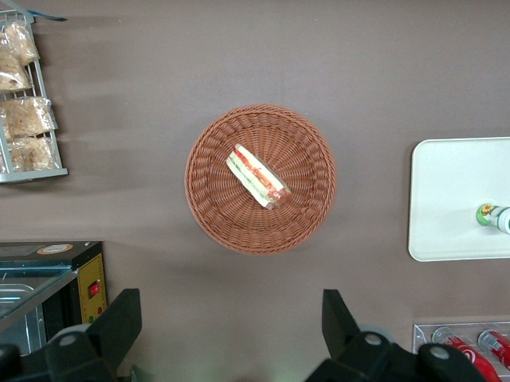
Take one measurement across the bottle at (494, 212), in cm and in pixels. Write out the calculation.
Actual size ~ 4.3 cm
Endpoints: (492, 226), (496, 205)
Size in pixels = sqrt((496 - 492)**2 + (226 - 205)**2) = 21 px
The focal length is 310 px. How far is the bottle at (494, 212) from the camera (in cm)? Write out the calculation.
Distance = focal length * actual size / size in pixels = 310 * 4.3 / 21 = 63.5 cm
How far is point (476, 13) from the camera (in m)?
0.58
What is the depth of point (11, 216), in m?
0.62
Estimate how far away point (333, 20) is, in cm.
57.9
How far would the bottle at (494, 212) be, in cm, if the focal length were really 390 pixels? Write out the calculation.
Distance = focal length * actual size / size in pixels = 390 * 4.3 / 21 = 79.9 cm
